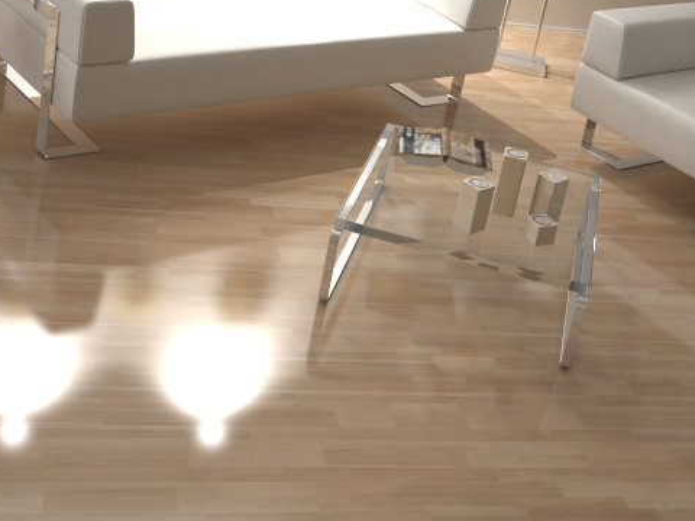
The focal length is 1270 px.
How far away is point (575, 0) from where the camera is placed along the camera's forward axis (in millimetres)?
6049

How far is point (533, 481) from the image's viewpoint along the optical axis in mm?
3051

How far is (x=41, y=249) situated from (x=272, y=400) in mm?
851

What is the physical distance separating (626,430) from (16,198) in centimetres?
183

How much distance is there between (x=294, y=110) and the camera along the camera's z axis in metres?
4.67

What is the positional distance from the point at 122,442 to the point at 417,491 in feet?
2.18

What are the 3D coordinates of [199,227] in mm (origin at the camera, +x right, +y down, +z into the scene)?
(-439, -99, 3791)

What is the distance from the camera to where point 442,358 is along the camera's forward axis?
342cm

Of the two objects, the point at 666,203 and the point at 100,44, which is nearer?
the point at 100,44

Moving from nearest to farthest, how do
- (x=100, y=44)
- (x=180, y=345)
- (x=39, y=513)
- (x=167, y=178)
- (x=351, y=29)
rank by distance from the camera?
(x=39, y=513) < (x=180, y=345) < (x=100, y=44) < (x=167, y=178) < (x=351, y=29)

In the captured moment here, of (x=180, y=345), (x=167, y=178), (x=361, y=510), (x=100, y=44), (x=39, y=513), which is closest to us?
(x=39, y=513)

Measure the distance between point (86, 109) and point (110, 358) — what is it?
3.18 feet

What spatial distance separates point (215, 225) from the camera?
3.82 metres

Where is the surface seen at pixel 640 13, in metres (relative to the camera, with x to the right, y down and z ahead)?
(1.07, -0.89, 4.53)

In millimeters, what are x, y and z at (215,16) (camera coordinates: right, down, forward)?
(-450, -821, 4230)

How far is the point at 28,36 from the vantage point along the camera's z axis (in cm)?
396

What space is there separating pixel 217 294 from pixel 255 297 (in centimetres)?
10

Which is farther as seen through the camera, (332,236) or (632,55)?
(632,55)

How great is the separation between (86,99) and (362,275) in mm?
984

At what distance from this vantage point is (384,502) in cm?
289

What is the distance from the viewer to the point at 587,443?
3.21m

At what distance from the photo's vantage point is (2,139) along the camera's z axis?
13.3ft

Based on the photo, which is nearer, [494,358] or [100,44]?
[494,358]
